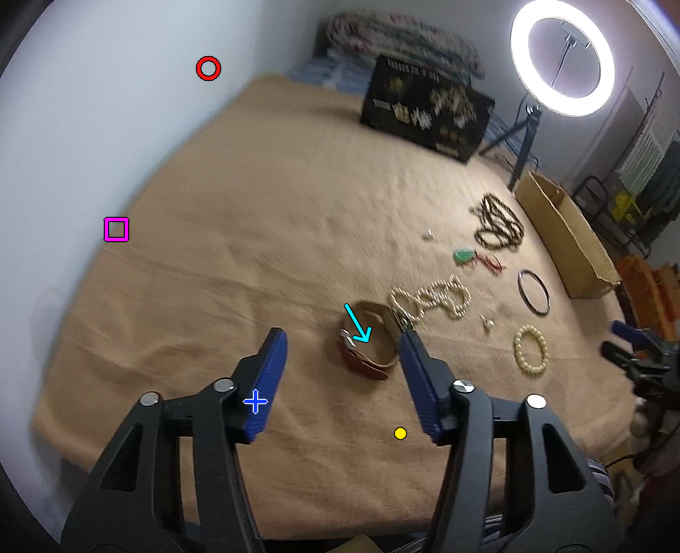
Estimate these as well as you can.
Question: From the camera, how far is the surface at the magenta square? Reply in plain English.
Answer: I'd say 202 mm.

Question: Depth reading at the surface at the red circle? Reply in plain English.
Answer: About 289 mm from the camera.

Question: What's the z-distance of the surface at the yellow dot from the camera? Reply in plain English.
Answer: Looks like 168 mm.

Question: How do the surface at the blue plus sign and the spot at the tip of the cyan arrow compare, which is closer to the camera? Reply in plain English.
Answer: The surface at the blue plus sign is in front.

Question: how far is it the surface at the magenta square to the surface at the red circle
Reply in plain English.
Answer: Roughly 294 mm in a straight line.

